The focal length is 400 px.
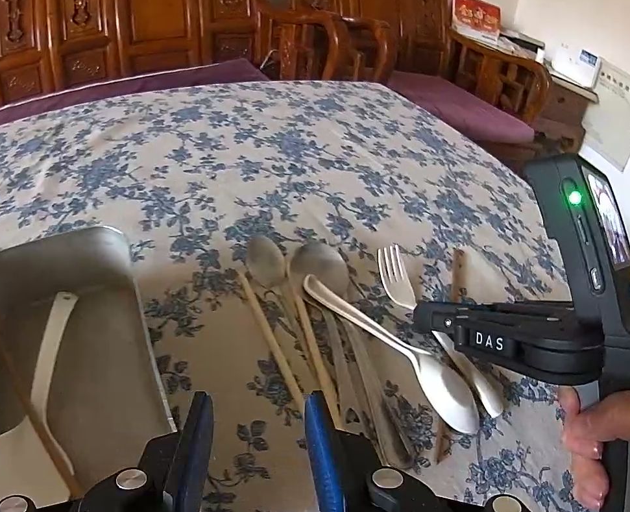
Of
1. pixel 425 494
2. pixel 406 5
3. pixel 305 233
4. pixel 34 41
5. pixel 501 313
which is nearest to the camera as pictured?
pixel 425 494

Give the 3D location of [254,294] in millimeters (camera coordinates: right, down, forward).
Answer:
(-42, 27, 278)

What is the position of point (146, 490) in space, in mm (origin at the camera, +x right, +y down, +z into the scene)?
(-35, 49, 68)

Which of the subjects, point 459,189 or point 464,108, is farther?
point 464,108

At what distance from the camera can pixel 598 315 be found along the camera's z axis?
0.480 feet

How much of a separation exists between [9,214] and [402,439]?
0.398 m

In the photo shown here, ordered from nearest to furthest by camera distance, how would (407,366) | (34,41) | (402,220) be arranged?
(407,366) → (402,220) → (34,41)

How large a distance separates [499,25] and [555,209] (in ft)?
6.179

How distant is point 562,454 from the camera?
0.212m

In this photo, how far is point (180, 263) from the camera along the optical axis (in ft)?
0.971

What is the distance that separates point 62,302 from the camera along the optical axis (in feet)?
0.737

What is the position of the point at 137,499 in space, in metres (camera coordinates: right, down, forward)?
(-0.036, 0.050, 0.065)

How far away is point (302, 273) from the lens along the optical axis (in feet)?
0.948

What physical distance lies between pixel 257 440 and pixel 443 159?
1.504 ft

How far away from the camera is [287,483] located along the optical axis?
182 millimetres

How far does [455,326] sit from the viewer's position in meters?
0.211

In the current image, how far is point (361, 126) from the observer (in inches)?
22.41

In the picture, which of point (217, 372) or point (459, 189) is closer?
point (217, 372)

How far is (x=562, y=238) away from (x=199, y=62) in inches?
50.60

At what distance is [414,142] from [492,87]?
40.84 inches

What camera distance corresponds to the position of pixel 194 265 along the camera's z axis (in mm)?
297

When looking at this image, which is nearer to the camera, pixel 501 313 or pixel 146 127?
pixel 501 313

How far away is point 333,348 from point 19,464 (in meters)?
0.197
